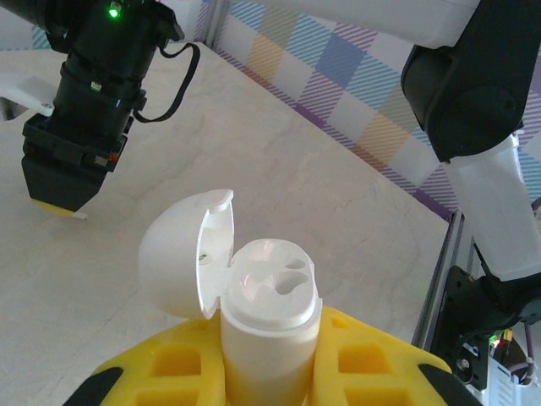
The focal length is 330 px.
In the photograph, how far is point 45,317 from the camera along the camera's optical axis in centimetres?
27.3

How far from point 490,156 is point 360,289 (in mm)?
236

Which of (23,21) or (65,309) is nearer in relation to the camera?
(65,309)

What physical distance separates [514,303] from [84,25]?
0.508 metres

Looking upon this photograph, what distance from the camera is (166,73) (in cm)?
64.3

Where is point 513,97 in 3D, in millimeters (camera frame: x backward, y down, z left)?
(-220, -71, -166)

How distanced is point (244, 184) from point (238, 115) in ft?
0.655

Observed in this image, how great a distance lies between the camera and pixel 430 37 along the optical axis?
21.6 centimetres

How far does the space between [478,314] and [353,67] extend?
1.763 feet

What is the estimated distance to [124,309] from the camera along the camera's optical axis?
0.303m

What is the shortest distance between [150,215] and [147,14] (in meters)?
0.220

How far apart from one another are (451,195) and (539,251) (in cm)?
40.9

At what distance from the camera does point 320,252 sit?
1.500 feet

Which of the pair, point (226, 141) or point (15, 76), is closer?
point (15, 76)

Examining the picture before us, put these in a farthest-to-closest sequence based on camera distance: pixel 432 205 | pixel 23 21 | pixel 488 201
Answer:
pixel 432 205
pixel 23 21
pixel 488 201

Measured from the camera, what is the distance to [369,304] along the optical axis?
0.424m

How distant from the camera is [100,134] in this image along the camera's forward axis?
27.5 centimetres

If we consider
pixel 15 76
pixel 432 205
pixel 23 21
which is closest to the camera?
pixel 15 76

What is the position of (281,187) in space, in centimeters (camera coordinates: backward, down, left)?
(-52.7, -2.7, -2.6)

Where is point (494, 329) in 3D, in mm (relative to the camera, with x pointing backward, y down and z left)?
(-422, 161, -293)

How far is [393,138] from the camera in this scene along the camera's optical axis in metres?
0.733

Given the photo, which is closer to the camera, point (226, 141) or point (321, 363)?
point (321, 363)

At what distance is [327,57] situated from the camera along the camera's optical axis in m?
0.743
